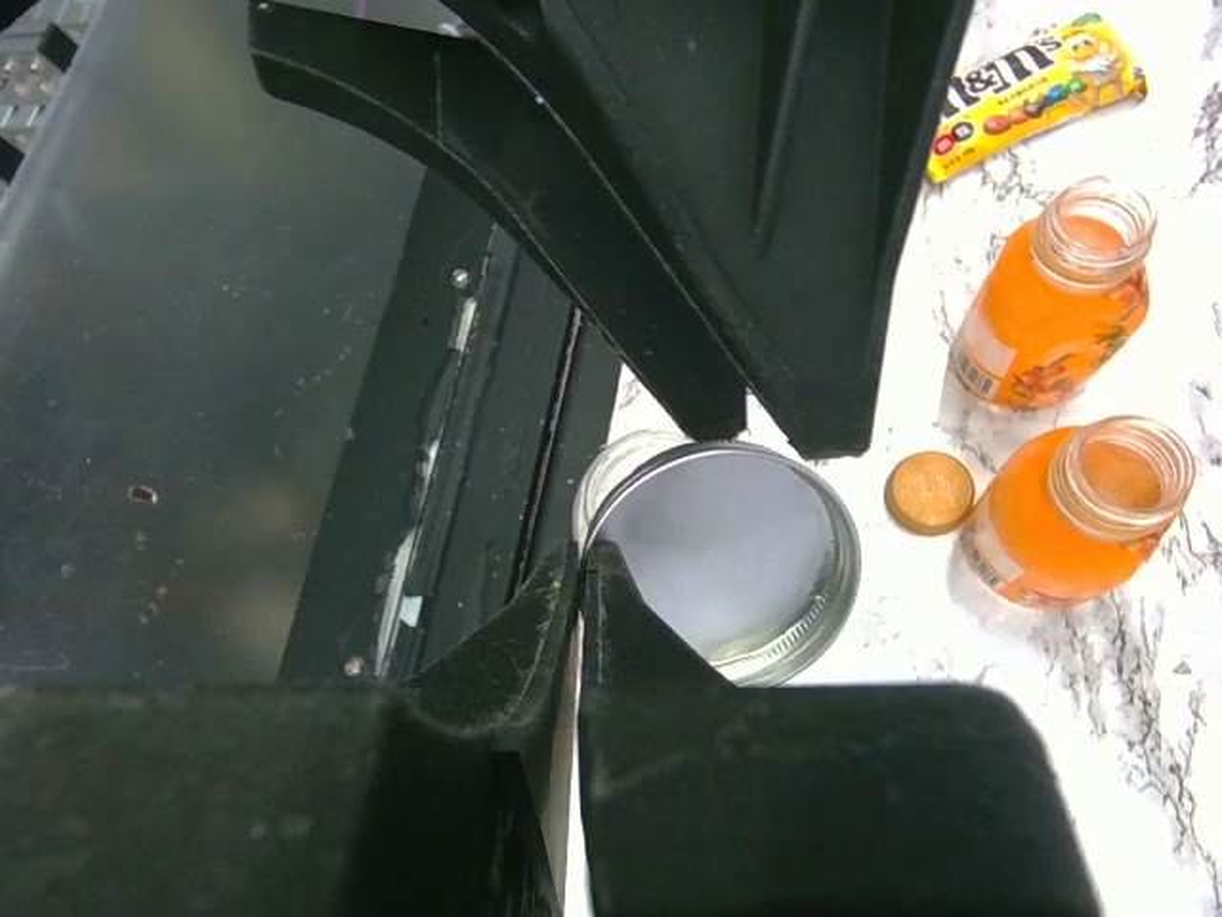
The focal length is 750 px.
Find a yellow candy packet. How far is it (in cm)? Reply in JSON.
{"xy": [1032, 86], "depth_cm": 40.2}
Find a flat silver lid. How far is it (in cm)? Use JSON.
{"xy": [726, 554], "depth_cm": 14.7}
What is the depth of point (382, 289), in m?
0.485
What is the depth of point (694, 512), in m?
0.142
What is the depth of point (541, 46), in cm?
9.5
